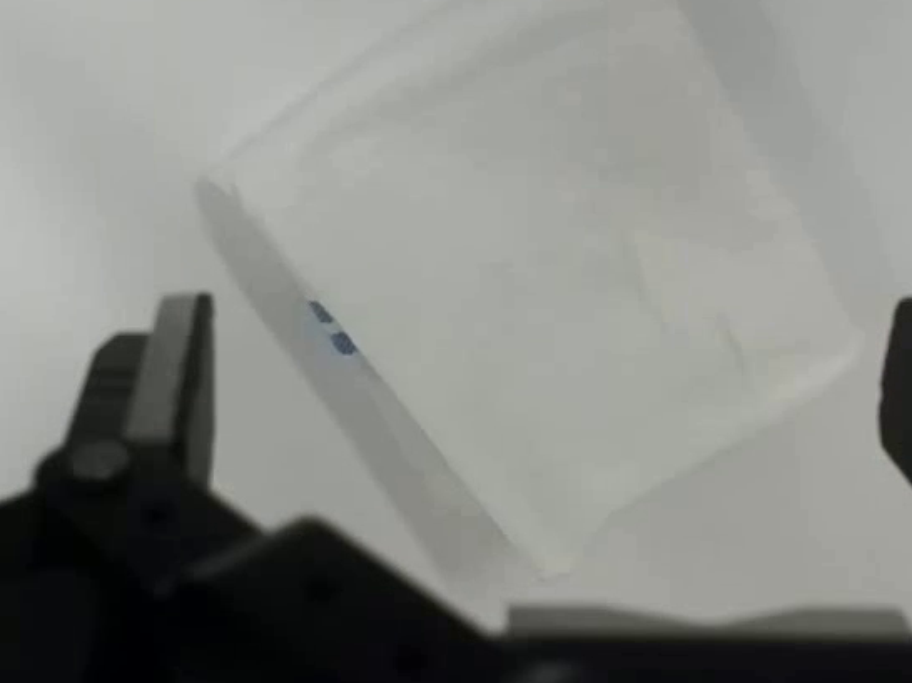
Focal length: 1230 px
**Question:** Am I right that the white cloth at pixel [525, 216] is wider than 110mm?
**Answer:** yes

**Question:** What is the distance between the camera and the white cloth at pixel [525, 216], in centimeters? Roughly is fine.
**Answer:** 37

